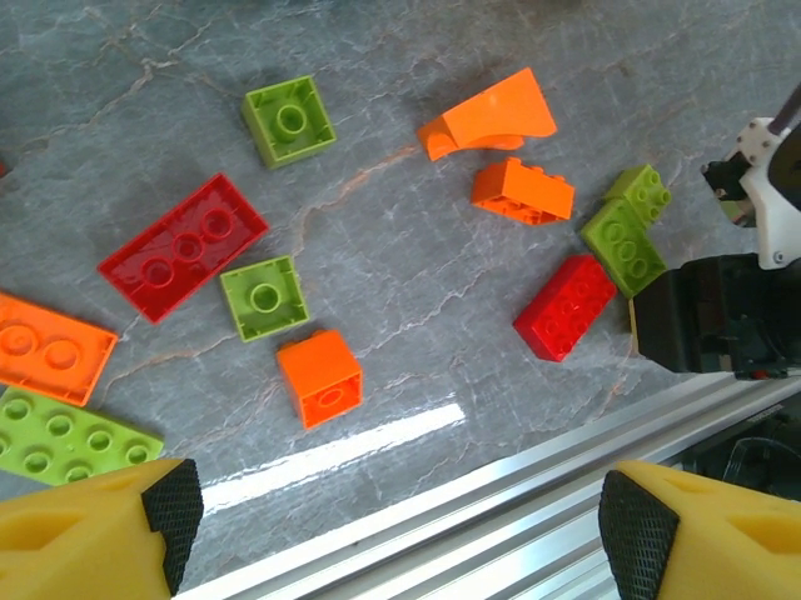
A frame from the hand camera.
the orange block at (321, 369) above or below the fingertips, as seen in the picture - above
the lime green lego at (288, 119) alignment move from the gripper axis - 2in left, then 2in up
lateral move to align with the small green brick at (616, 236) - 6in right
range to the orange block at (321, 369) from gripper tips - 5in
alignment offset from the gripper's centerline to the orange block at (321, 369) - 1in left, then 2in down
